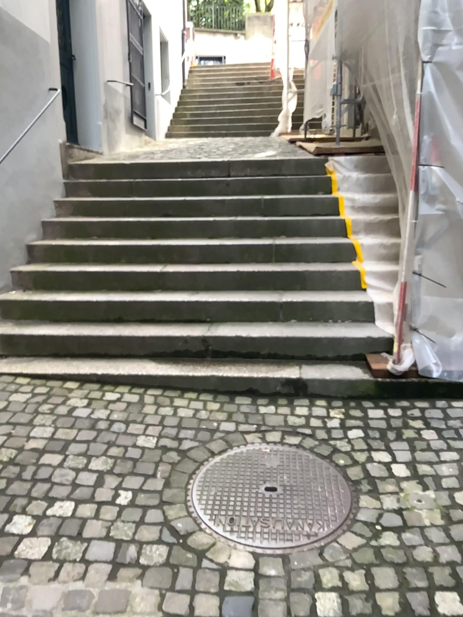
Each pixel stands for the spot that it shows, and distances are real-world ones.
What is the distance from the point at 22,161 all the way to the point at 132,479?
298cm

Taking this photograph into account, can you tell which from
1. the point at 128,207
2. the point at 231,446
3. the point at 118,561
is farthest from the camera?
the point at 128,207

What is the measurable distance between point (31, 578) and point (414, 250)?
251 centimetres

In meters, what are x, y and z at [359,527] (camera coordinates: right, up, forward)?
(0.50, -0.88, 2.01)

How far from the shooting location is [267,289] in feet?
12.5

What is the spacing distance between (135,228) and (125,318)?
1176 millimetres

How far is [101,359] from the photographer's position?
11.0 ft

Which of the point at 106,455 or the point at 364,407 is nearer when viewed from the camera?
the point at 106,455

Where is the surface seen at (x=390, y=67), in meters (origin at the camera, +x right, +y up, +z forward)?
(1.01, 1.48, 3.27)

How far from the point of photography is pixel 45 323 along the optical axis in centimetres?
365

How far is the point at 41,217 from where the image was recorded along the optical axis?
15.0 ft

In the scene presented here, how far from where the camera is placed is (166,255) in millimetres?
4242

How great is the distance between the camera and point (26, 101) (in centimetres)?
427

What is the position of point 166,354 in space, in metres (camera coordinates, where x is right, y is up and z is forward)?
(-0.42, -0.34, 3.38)

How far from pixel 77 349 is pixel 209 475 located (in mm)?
1486

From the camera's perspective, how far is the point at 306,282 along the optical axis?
3.86 meters

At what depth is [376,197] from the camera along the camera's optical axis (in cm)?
462

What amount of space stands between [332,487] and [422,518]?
1.27 feet

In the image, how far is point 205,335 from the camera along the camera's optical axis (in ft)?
11.3

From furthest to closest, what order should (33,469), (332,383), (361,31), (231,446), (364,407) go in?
(361,31) > (332,383) > (364,407) > (231,446) > (33,469)

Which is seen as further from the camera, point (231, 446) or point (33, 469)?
point (231, 446)

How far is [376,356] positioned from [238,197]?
229cm

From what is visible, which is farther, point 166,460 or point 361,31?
point 361,31
